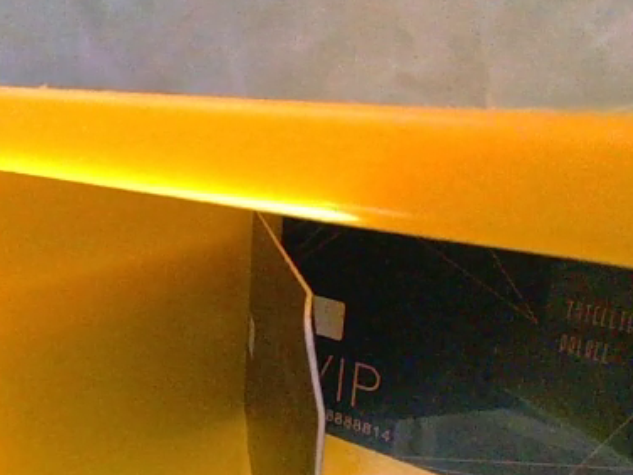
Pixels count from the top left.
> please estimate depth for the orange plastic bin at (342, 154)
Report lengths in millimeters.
Roughly 55 mm.
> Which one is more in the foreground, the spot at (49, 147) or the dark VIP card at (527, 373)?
The spot at (49, 147).
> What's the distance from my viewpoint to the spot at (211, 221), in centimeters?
Roughly 12.8 cm.
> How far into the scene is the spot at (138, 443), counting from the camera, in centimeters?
Roughly 12.7 cm.
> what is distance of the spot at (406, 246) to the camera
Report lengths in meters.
Roughly 0.130 m.
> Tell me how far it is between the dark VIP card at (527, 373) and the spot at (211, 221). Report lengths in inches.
Roughly 2.6 in.
